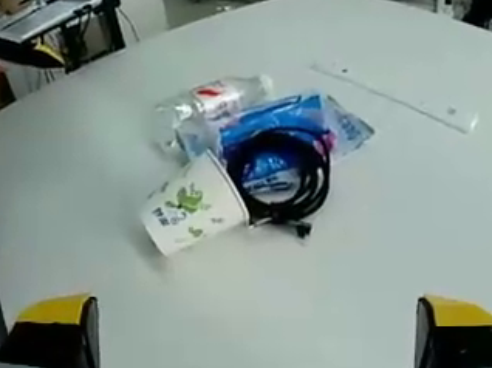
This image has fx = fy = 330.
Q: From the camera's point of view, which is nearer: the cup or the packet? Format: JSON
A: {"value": "cup"}
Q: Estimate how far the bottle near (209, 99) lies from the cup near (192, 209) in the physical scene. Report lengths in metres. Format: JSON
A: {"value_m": 0.179}
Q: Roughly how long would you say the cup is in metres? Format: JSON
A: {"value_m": 0.083}
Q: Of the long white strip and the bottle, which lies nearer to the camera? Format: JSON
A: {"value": "bottle"}
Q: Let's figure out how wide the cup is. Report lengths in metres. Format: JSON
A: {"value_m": 0.056}
